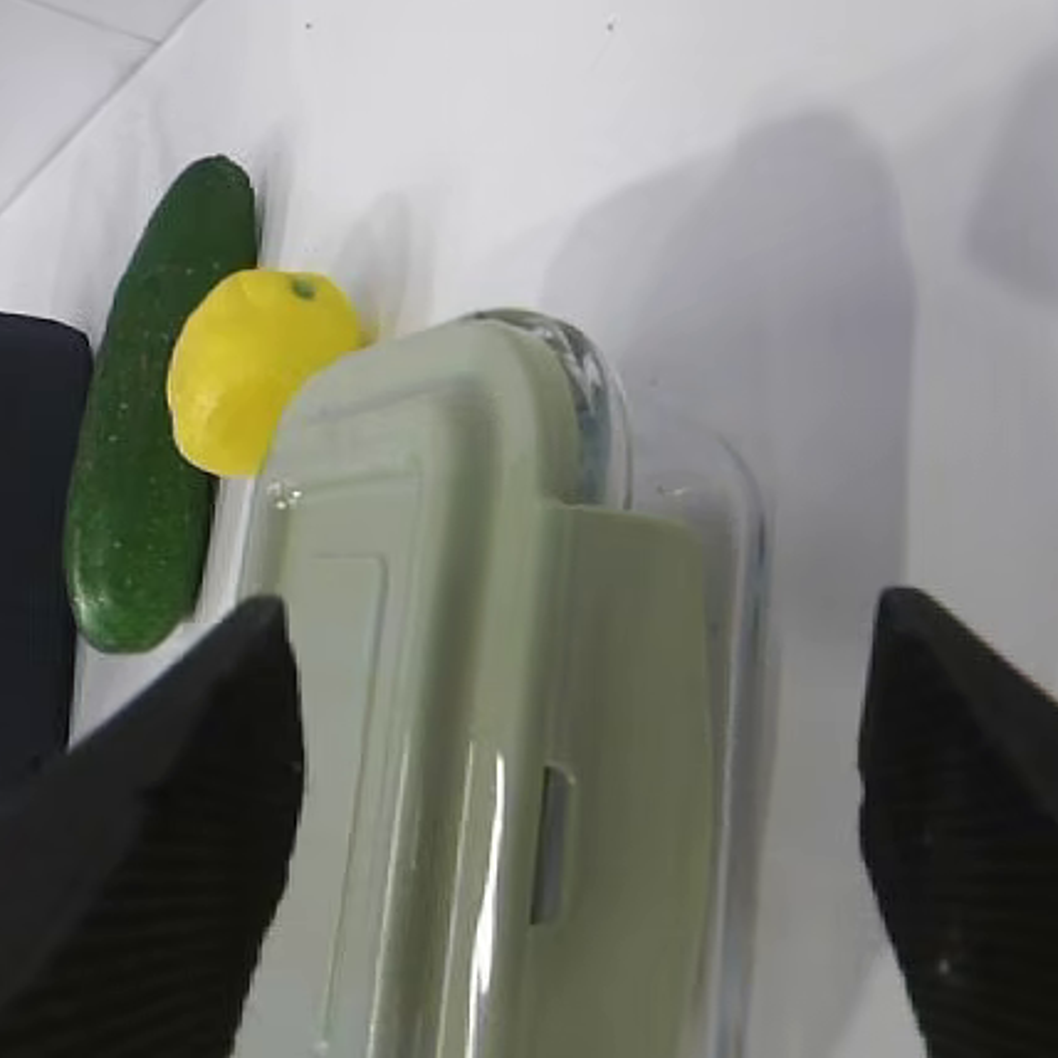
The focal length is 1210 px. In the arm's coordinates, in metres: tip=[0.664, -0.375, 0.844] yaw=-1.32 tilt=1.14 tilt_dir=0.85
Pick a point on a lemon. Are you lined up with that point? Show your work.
Lemon: at (268, 327)
Going straight down, the gripper lands at: (971, 739)
Offset right in the image ≈ -0.166 m
Offset up in the image ≈ 0.123 m
Image right, in the arm's axes = (cos(yaw), sin(yaw)) = (cos(-1.32), sin(-1.32)) = (0.248, -0.969)
Image up, in the arm's axes = (-sin(yaw), cos(yaw)) = (0.969, 0.248)
Move = offset right * image right + offset up * image up = -0.166 * (0.248, -0.969) + 0.123 * (0.969, 0.248) = (0.078, 0.191) m
Goal = tip + move = (0.664, -0.375) + (0.078, 0.191) = (0.742, -0.184) m
Distance to move = sqrt(0.078^2 + 0.191^2) = 0.206 m
Lined up (within 0.02 m)? 0.206 >= 0.02, so no
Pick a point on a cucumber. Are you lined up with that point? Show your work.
Cucumber: at (142, 503)
Going straight down, the gripper lands at: (971, 739)
Offset right in the image ≈ -0.278 m
Offset up in the image ≈ 0.111 m
Image right, in the arm's axes = (cos(yaw), sin(yaw)) = (cos(-1.32), sin(-1.32)) = (0.248, -0.969)
Image up, in the arm's axes = (-sin(yaw), cos(yaw)) = (0.969, 0.248)
Move = offset right * image right + offset up * image up = -0.278 * (0.248, -0.969) + 0.111 * (0.969, 0.248) = (0.039, 0.297) m
Goal = tip + move = (0.664, -0.375) + (0.039, 0.297) = (0.703, -0.078) m
Distance to move = sqrt(0.039^2 + 0.297^2) = 0.300 m
Lined up (within 0.02 m)? 0.300 >= 0.02, so no
